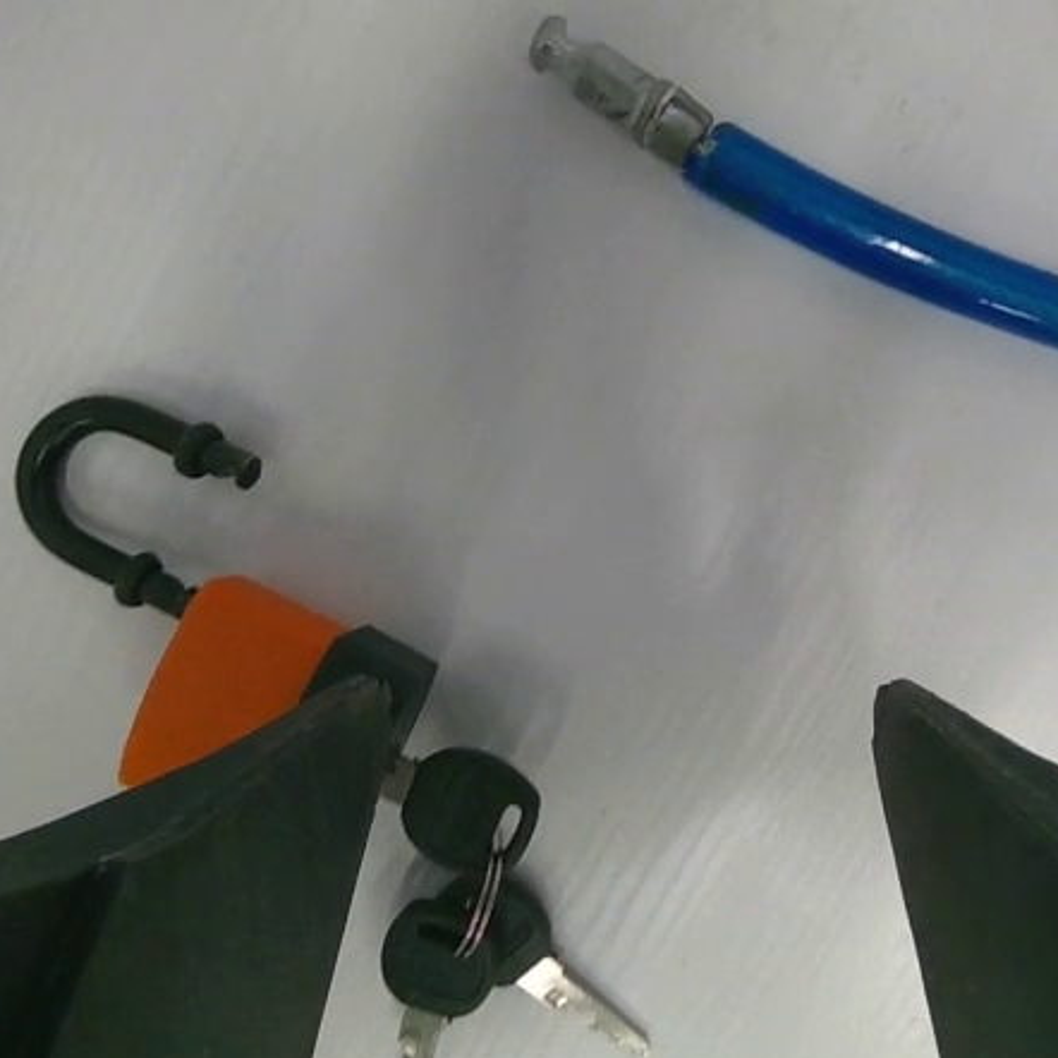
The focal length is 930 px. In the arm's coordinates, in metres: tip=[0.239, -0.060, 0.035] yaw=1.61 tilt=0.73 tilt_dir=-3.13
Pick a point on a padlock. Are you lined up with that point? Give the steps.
Padlock: pixel (247, 652)
Spot straight below the gripper: (625, 665)
Error right in the picture: about -0.064 m
Error up in the picture: about 0.007 m
Picture right, in the arm's axes = (cos(yaw), sin(yaw)) = (cos(1.61), sin(1.61)) = (-0.039, 0.999)
Picture up, in the arm's axes = (-sin(yaw), cos(yaw)) = (-0.999, -0.039)
Move = error right * picture right + error up * picture up = -0.064 * (-0.039, 0.999) + 0.007 * (-0.999, -0.039) = (-0.004, -0.064) m
New position = tip + move = (0.239, -0.060) + (-0.004, -0.064) = (0.235, -0.124) m
Distance to move = sqrt((-0.004)^2 + (-0.064)^2) = 0.064 m
Lined up (within 0.02 m)? 0.064 >= 0.02, so no
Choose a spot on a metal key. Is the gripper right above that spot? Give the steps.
Metal key: pixel (530, 963)
Spot straight below the gripper: (625, 665)
Error right in the picture: about -0.018 m
Error up in the picture: about -0.058 m
Picture right, in the arm's axes = (cos(yaw), sin(yaw)) = (cos(1.61), sin(1.61)) = (-0.039, 0.999)
Picture up, in the arm's axes = (-sin(yaw), cos(yaw)) = (-0.999, -0.039)
Move = error right * picture right + error up * picture up = -0.018 * (-0.039, 0.999) + (-0.058) * (-0.999, -0.039) = (0.059, -0.016) m
New position = tip + move = (0.239, -0.060) + (0.059, -0.016) = (0.298, -0.076) m
Distance to move = sqrt(0.059^2 + (-0.016)^2) = 0.061 m
Lined up (within 0.02 m)? 0.061 >= 0.02, so no
